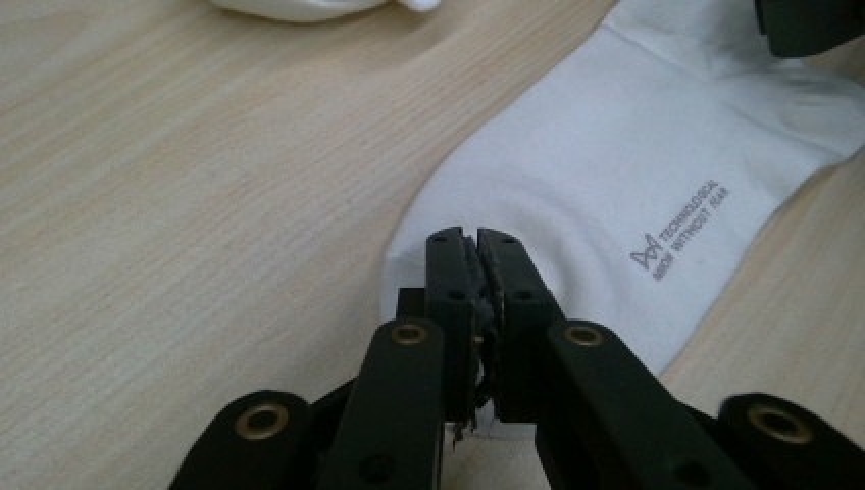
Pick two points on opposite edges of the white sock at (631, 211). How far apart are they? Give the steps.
True size ≈ 8.3 cm
Opposite edges: (511, 104), (720, 290)
Apparent size = √((720 - 511)² + (290 - 104)²) = 280 px
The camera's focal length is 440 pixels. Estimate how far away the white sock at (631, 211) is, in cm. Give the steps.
Depth = focal length · true size / apparent size = 440 · 8.3 / 280 = 13.0 cm
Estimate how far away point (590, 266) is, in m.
0.122
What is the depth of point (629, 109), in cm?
14.7
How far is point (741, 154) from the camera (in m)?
0.146
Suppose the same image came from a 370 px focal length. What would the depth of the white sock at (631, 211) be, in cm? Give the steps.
Depth = focal length · true size / apparent size = 370 · 8.3 / 280 = 11.0 cm
